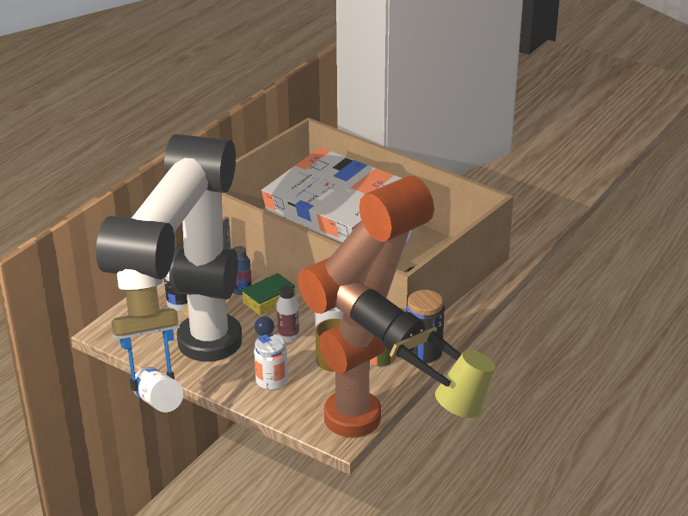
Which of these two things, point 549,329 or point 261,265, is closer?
point 261,265

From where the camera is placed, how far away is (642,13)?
6.22 metres

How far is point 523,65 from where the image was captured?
3.80m

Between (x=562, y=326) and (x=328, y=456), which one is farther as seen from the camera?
(x=562, y=326)

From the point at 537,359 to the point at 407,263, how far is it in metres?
1.22

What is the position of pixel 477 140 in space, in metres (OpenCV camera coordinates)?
(0.340, -0.299, 3.264)

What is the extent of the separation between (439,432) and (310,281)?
1628mm

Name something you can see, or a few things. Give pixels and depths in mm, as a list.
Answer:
- ball (264, 326): 2701 mm
- box (324, 193): 2854 mm

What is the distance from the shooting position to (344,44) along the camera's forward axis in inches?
120.70

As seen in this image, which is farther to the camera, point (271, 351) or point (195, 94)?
point (195, 94)

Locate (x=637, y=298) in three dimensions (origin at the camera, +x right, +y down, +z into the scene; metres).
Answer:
(0.983, 0.137, 4.294)

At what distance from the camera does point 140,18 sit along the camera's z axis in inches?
244.38

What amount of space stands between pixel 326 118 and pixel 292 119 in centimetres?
17.8

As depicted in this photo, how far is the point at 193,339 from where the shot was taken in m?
2.67

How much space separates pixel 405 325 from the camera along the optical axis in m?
2.16

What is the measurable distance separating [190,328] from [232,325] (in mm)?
91

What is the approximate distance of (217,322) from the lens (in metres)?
2.64

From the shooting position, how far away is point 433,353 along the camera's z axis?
263.5 cm
